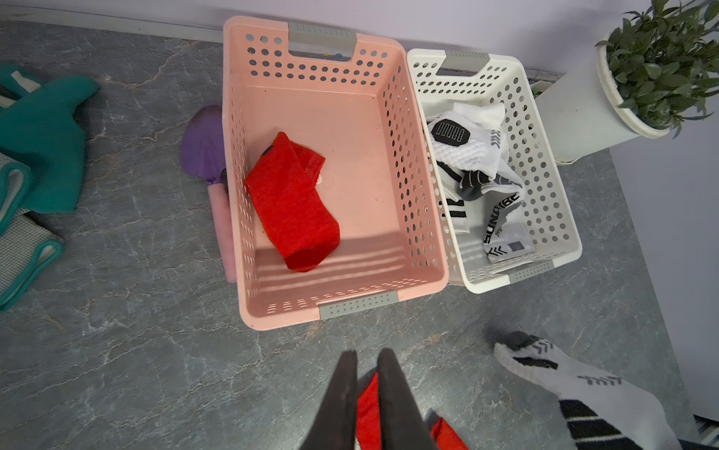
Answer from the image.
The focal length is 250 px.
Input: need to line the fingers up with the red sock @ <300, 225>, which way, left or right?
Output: left
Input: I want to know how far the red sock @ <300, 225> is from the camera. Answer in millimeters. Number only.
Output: 303
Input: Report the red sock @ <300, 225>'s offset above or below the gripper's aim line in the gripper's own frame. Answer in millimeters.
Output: 53 down
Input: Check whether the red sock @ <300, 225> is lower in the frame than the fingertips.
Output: no
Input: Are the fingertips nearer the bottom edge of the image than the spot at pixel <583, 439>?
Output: no
